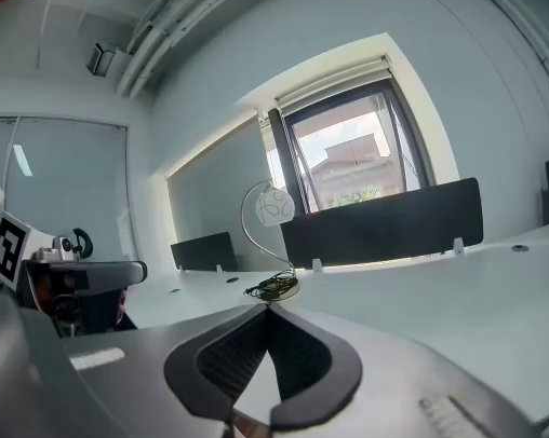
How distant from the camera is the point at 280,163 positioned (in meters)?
1.02

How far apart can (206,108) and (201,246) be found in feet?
3.15

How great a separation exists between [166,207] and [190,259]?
2.465ft

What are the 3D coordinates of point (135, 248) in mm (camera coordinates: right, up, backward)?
(-1303, -266, -1251)

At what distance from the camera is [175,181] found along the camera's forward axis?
146.4 cm

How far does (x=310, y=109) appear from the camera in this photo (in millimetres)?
905

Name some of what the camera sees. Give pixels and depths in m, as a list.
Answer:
- lamp [275,206]: 0.491 m

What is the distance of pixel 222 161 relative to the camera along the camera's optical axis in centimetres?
113.3

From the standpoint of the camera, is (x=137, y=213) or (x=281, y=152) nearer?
(x=281, y=152)

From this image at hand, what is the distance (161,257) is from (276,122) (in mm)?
1564

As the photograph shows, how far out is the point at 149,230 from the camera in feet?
4.48

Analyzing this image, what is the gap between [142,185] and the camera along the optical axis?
53.67 inches

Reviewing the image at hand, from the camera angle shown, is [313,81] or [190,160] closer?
[313,81]

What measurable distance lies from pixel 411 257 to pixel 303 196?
0.66 meters

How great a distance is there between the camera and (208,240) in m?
1.00

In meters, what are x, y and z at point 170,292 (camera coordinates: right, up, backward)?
(-0.566, -0.396, -0.750)

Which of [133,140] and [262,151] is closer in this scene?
[262,151]

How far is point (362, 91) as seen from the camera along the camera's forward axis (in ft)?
2.46
